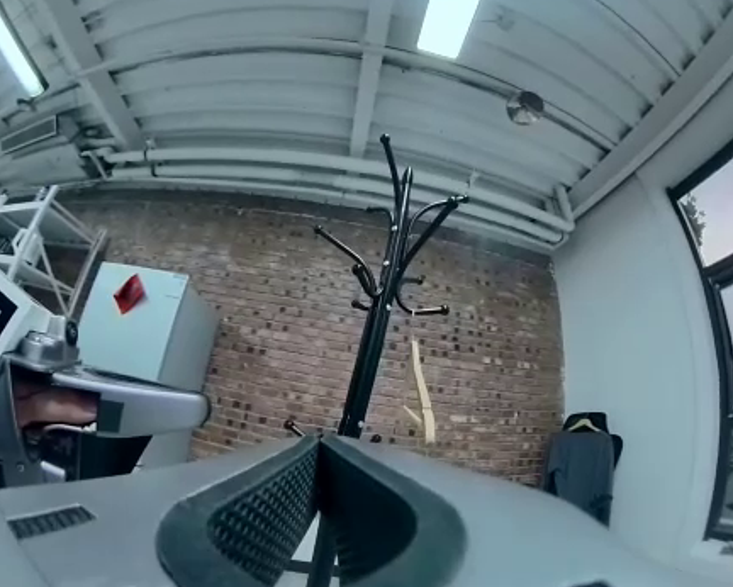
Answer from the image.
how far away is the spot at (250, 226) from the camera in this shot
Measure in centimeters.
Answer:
Around 170.2 centimeters.
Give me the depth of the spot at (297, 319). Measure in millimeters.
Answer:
It's about 1574 millimeters away.
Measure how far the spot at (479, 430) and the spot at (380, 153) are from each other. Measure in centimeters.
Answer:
I'd say 210.9 centimeters.
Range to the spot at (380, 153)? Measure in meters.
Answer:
Somewhere near 1.832 meters.
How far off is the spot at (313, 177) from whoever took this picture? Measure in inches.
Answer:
Looks like 64.7 inches.
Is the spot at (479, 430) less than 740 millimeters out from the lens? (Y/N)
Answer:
N
